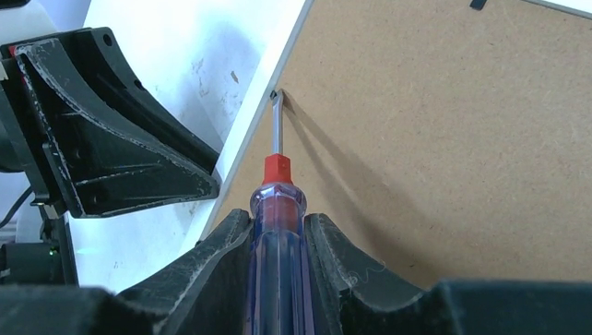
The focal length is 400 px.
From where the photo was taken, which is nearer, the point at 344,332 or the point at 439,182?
the point at 344,332

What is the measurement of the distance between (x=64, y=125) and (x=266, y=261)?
0.529 feet

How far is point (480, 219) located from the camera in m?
0.129

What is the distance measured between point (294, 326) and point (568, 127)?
94 mm

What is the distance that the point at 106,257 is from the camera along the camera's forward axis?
405mm

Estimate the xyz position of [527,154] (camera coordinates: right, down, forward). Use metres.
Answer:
(0.070, -0.004, 0.122)

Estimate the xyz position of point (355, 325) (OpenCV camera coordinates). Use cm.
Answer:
(0.8, 2.1, 5.3)

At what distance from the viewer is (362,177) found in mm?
166

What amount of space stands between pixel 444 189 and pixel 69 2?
2.046 ft

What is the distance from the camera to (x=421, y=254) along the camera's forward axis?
0.469 feet

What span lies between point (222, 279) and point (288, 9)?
6.67 inches

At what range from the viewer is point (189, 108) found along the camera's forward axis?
30.3 centimetres

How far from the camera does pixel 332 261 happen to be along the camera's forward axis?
0.095 metres

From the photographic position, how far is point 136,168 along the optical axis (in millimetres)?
227

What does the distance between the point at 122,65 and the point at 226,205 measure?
0.352ft

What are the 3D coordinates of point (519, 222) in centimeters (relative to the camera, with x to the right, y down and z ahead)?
(6.7, 1.7, 12.1)

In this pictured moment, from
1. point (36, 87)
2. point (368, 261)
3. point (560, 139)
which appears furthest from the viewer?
point (36, 87)

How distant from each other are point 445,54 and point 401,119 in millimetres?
28

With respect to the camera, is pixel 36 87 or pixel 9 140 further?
pixel 9 140

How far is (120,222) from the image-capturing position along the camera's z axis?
385 millimetres

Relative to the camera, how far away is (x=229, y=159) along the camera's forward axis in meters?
0.235

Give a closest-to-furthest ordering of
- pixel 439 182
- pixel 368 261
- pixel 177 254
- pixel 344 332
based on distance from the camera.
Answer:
pixel 344 332, pixel 368 261, pixel 439 182, pixel 177 254

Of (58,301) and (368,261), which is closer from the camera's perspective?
(58,301)
